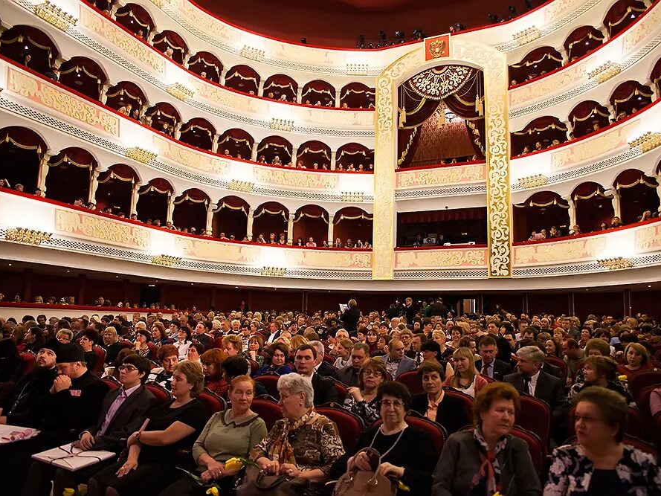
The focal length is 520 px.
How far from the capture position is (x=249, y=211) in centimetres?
1923

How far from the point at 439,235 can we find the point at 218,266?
830 cm

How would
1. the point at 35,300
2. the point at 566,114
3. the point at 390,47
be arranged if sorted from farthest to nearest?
the point at 390,47, the point at 566,114, the point at 35,300

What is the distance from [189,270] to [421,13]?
14.3 m

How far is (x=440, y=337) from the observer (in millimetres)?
6661

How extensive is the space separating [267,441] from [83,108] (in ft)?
42.7

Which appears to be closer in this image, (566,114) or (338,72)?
(566,114)

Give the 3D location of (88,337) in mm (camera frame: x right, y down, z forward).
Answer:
(-2851, 1054, 6185)

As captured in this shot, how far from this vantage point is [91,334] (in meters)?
6.20

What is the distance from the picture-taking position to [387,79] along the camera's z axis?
1952 centimetres

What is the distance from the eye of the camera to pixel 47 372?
4397mm

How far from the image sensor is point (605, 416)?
7.02 ft

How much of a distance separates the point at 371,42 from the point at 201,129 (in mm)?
8445

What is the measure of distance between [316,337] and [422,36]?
1744 centimetres

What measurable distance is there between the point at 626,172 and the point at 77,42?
15.4 meters

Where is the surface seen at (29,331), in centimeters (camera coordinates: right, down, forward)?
(-415, 115, 725)

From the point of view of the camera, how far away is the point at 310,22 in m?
22.0

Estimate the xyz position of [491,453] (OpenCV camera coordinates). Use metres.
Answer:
(0.80, 1.02, 2.53)

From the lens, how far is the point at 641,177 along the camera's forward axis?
45.7 ft

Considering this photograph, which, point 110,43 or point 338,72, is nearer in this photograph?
point 110,43

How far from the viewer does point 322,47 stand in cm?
2074

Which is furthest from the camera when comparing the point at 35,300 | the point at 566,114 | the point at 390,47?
the point at 390,47
